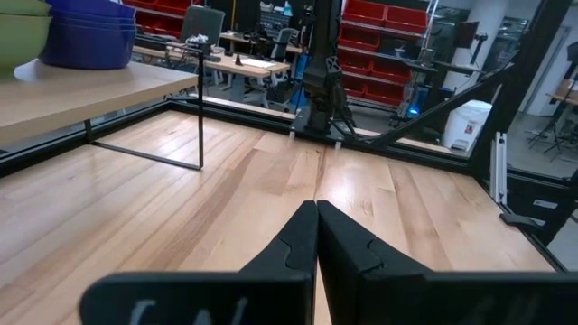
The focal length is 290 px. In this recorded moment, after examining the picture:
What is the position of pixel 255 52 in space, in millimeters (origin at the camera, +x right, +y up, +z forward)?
(-372, 1161, 2997)

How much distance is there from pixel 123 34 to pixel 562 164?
3.918 m

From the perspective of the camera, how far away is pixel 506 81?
1.846ft

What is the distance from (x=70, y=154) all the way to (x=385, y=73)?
3.621 meters

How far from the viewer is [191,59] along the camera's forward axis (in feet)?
6.199

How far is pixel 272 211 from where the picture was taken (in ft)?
1.323

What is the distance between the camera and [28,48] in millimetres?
251

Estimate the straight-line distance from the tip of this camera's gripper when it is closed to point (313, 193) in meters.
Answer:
0.358

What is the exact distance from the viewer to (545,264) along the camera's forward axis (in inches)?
15.61

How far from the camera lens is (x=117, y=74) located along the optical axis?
1.118 ft

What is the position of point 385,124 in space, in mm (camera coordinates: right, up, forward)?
(1063, 473, 3312)

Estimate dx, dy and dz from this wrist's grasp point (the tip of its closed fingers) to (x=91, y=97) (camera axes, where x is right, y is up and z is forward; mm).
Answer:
(-188, 80, 149)

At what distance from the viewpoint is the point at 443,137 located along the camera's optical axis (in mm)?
3203

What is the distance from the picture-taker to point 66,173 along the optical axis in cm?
40.3

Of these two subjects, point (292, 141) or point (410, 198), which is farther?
point (292, 141)

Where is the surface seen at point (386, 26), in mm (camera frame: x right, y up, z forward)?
(1109, 1630, 3404)

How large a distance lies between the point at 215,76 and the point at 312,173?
7.763 feet

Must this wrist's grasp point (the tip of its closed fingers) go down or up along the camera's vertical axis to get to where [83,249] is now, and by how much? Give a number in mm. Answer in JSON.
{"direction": "down", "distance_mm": 65}

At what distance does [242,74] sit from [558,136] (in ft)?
12.649

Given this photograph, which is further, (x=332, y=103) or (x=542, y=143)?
(x=542, y=143)

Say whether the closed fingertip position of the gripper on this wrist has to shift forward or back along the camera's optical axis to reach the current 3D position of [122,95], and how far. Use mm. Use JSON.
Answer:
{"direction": "forward", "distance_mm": 167}

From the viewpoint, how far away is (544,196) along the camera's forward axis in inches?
24.54

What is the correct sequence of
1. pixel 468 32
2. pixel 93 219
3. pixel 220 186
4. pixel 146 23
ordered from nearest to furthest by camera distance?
1. pixel 93 219
2. pixel 220 186
3. pixel 468 32
4. pixel 146 23

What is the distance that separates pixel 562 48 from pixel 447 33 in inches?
58.97

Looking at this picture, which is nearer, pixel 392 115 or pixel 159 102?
pixel 159 102

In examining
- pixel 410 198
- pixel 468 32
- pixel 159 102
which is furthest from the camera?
pixel 468 32

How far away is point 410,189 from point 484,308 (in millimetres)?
540
